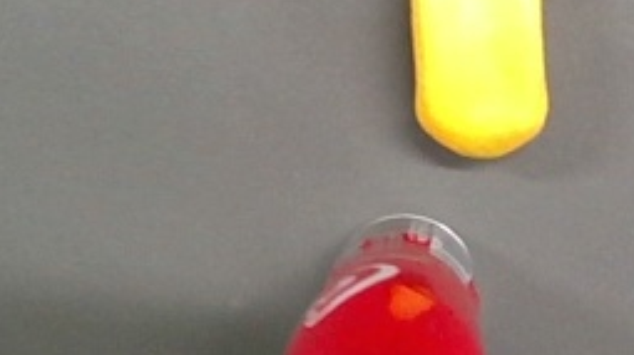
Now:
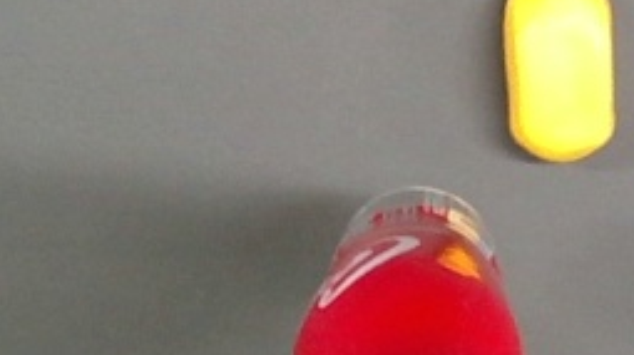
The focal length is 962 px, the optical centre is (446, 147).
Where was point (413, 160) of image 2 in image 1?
[297, 159]
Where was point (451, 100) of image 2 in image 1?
[345, 83]
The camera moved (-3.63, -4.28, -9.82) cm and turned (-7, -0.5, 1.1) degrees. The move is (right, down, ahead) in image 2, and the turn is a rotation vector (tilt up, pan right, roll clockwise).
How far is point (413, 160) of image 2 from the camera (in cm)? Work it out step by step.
Match in image 1: (297, 159)
Lens distortion: small
With the camera's turn undone = (297, 159) rotated by (7, 0.5, -1.1) degrees = (304, 44)
Parallax in y = 44 − 160 = -116 px
Pixels from centre = 44 − 147 = -103 px
Depth = (focal length × move down − pixels from centre × move ahead) / parallax = (962 × (-4.28) − (-103) × (-9.82)) / (-116) = (-4117.36 − 1011.46) / (-116) = -5128.82 / (-116) = 44.2 cm
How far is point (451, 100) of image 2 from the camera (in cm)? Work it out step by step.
Match in image 1: (345, 83)
Lens distortion: small
With the camera's turn undone = (345, 83) rotated by (7, 0.5, -1.1) degrees = (350, -35)
Parallax in y = -35 − 100 = -135 px
Pixels from centre = -35 − 147 = -182 px
Depth = (focal length × move down − pixels from centre × move ahead) / parallax = (962 × (-4.28) − (-182) × (-9.82)) / (-135) = (-4117.36 − 1787.24) / (-135) = -5904.6 / (-135) = 43.7 cm
